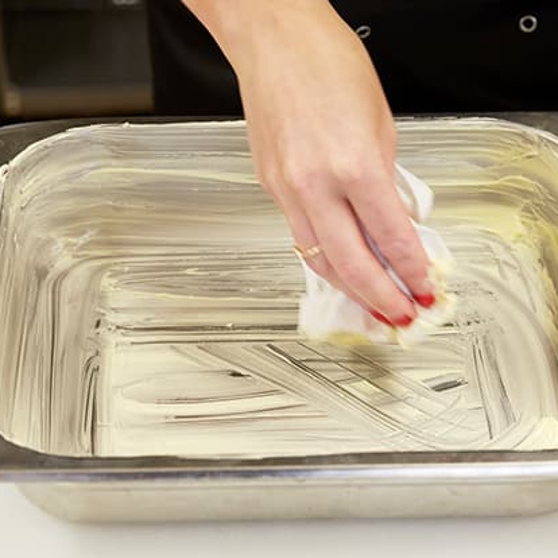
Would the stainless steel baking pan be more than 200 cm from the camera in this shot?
no
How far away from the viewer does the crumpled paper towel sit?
Approximately 77.2 cm.
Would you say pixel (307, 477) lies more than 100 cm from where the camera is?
no
